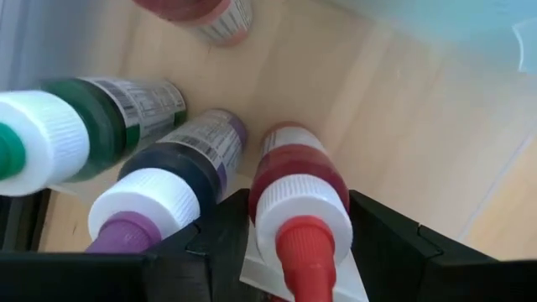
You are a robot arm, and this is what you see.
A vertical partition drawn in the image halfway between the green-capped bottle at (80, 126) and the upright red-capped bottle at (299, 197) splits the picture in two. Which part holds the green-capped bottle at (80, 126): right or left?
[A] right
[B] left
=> [B]
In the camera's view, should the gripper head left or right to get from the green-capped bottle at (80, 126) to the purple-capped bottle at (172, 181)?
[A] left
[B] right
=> [B]
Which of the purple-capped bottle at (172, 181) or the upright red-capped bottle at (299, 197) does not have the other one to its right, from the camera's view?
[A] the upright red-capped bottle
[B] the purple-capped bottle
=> [A]
